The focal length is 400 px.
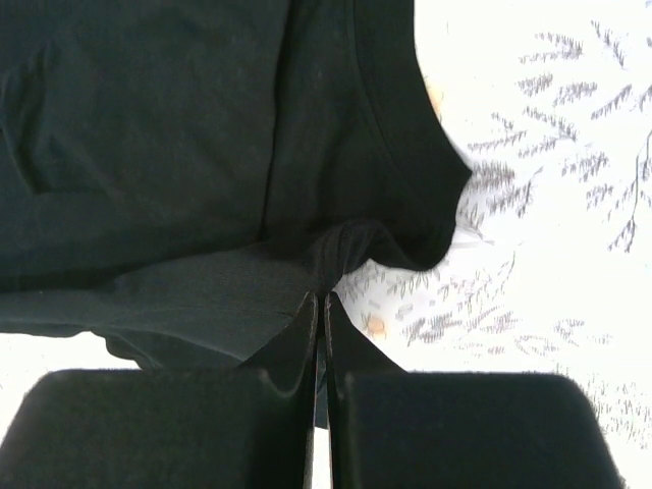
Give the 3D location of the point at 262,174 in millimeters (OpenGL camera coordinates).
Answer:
(-36, 41, -223)

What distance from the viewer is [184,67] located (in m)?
0.217

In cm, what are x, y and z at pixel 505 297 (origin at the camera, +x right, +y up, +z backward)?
(9.3, -2.5, -20.7)

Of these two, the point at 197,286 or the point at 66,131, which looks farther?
the point at 66,131

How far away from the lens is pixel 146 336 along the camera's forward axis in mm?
270

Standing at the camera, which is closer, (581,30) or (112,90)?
(581,30)

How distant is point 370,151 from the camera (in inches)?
7.87

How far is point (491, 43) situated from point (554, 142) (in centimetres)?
5.1

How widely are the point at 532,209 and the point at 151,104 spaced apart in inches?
8.38

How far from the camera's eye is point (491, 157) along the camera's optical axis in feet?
0.608

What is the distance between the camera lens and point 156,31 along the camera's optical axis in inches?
8.35

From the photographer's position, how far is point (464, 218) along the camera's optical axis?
200 mm

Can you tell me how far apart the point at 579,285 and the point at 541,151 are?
0.226 ft

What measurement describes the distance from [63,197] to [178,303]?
4.84 inches

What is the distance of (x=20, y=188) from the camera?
0.271 meters

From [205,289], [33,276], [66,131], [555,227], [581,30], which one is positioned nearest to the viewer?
[581,30]

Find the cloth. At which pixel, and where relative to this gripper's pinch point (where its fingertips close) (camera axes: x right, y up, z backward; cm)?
[205, 153], offset (-6.9, 7.4, -8.1)

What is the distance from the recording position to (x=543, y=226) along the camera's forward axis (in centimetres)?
18.8
